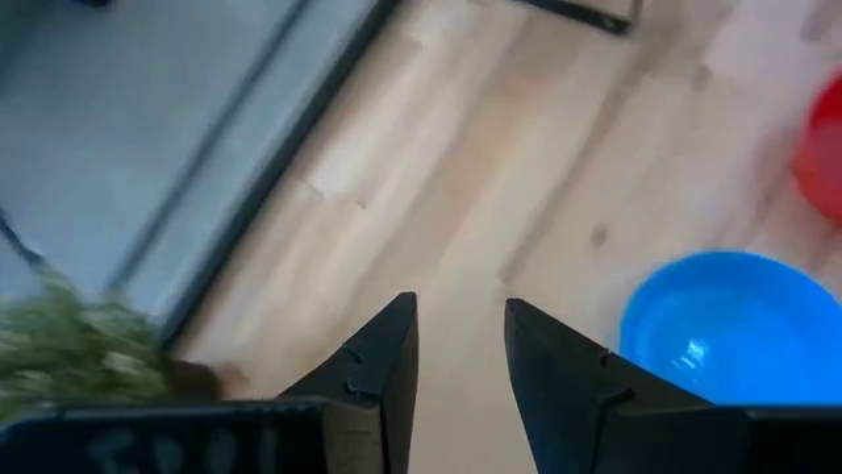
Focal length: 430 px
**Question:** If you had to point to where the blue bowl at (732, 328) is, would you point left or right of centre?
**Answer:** right

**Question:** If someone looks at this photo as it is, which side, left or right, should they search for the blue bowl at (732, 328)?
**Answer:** right

